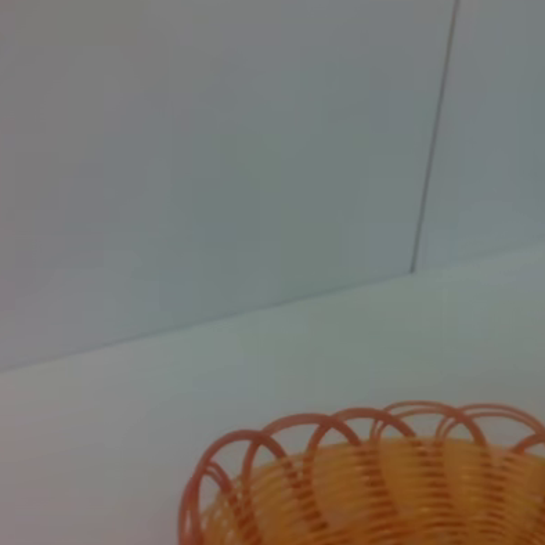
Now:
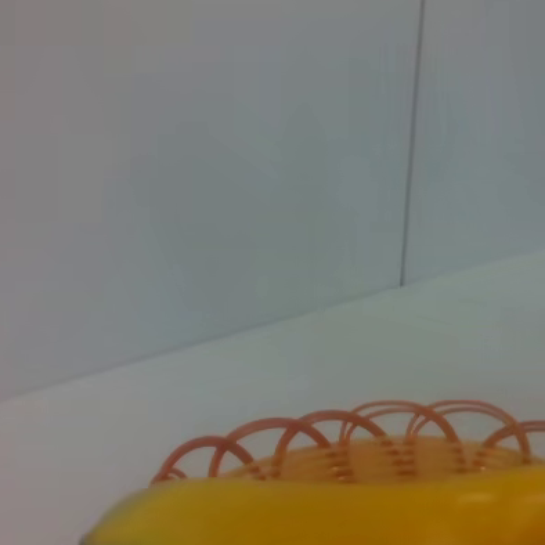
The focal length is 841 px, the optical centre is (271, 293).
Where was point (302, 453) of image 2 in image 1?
[332, 449]
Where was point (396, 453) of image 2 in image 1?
[424, 454]
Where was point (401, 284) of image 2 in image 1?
[412, 271]
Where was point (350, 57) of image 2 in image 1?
[383, 39]
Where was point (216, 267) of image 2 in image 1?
[234, 246]
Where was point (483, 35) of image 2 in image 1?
[513, 24]
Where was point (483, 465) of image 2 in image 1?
[510, 471]
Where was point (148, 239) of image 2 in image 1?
[170, 214]
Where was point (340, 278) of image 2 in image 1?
[354, 263]
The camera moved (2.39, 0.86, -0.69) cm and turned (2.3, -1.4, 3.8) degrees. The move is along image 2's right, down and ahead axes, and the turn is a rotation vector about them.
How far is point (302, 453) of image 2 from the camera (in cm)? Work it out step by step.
Match in image 1: (332, 449)
Lens distortion: small
Without the rotation = (332, 449) rotated by (-2.3, 1.4, -3.8) degrees = (365, 479)
Parallax in x = 365 - 302 = 63 px
Pixels from centre = 365 - 271 = 94 px
Depth = (focal length × move right - pixels from centre × move ahead) / parallax = (841 × 2.39 - 94 × (-0.69)) / 63 = (2009.99 - (-64.86)) / 63 = 2074.85 / 63 = 32.9 cm
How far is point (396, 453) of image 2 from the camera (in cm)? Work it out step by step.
Match in image 1: (424, 454)
Lens distortion: small
Without the rotation = (424, 454) rotated by (-2.3, 1.4, -3.8) degrees = (458, 479)
Parallax in x = 458 - 396 = 62 px
Pixels from centre = 458 - 271 = 187 px
Depth = (focal length × move right - pixels from centre × move ahead) / parallax = (841 × 2.39 - 187 × (-0.69)) / 62 = (2009.99 - (-129.03)) / 62 = 2139.02 / 62 = 34.5 cm
